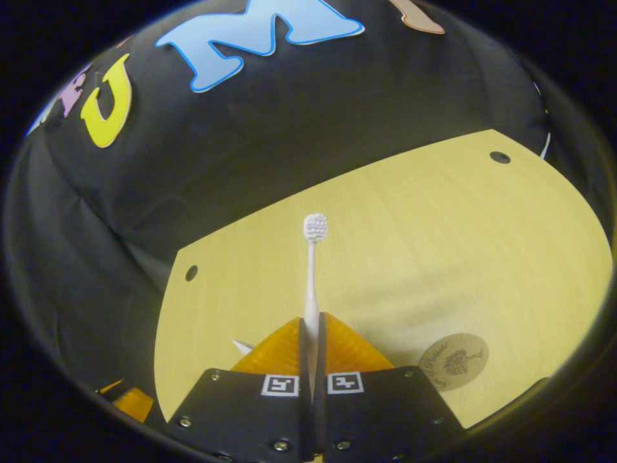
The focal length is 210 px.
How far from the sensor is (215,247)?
0.553m

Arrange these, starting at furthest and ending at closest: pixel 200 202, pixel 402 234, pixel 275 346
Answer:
pixel 200 202
pixel 402 234
pixel 275 346

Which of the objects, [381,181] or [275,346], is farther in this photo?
[381,181]

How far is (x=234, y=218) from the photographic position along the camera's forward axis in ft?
1.991

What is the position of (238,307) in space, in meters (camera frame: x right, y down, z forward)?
(-0.133, 0.160, 0.363)

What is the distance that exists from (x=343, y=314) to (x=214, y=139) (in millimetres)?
455

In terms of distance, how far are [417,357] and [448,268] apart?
0.482ft

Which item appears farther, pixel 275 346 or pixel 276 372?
pixel 275 346

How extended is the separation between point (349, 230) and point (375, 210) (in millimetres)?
71

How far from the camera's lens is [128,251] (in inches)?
24.22

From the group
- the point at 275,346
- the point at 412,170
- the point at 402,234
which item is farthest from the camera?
the point at 412,170

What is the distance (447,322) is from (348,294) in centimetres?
15.2

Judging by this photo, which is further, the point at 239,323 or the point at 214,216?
the point at 214,216

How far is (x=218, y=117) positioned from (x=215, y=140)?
6.3 centimetres

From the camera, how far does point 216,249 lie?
0.547 meters

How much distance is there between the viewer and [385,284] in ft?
0.924

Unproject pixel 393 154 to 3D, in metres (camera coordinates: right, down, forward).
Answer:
(0.219, -0.232, 0.492)

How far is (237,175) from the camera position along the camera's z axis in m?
0.483

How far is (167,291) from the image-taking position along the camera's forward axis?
1.721 ft

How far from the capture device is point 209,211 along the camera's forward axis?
0.564 meters

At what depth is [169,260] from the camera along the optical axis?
714mm

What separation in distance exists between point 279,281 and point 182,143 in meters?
0.402

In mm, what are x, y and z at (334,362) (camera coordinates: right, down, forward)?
(13, 70, 82)
